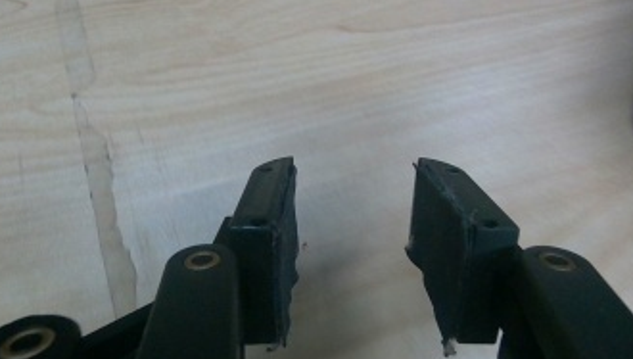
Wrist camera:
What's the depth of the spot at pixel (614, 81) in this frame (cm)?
16.1 cm, roughly.
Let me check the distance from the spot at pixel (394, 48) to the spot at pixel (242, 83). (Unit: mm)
About 61 mm.
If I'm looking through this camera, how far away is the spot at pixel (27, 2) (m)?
Close to 0.167 m.
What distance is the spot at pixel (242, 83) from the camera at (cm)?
Approximately 15.6 cm.
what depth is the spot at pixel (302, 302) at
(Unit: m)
0.127 m.
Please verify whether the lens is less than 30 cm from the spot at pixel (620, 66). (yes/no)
Yes.
